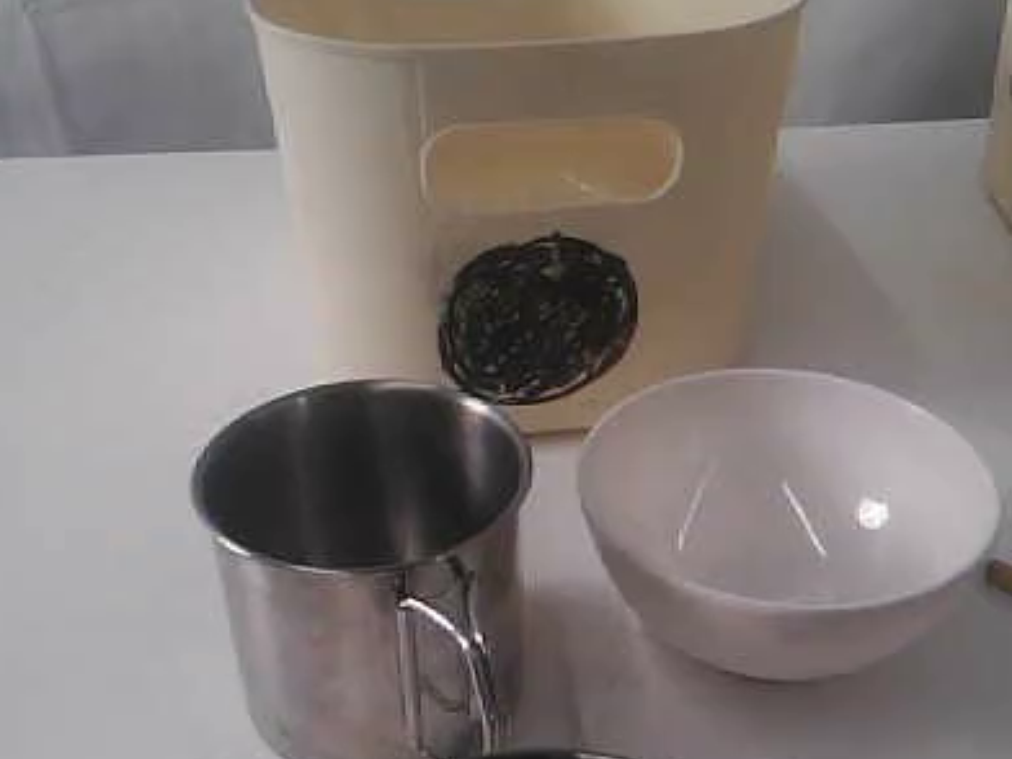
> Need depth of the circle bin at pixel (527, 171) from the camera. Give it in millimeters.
617 millimeters.
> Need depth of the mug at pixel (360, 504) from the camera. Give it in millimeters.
356 millimeters.
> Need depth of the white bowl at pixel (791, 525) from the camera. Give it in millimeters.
404 millimeters.
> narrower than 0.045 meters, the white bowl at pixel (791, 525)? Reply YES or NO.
NO.
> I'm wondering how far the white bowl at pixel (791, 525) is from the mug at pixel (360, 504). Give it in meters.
0.140 meters.
